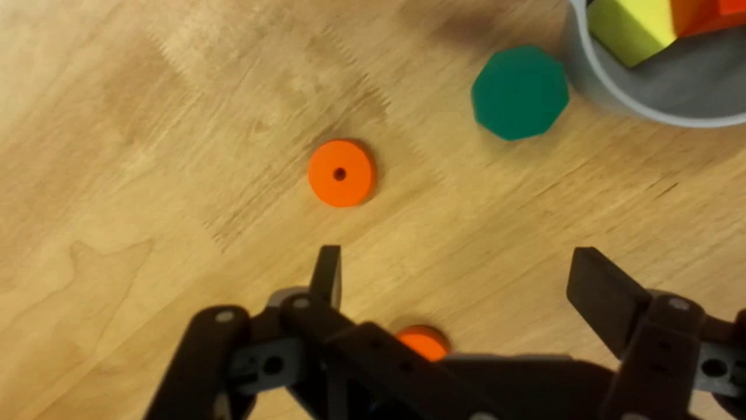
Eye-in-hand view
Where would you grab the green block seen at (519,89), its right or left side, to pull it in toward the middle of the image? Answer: left
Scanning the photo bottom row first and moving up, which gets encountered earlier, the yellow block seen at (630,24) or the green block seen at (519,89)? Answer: the green block
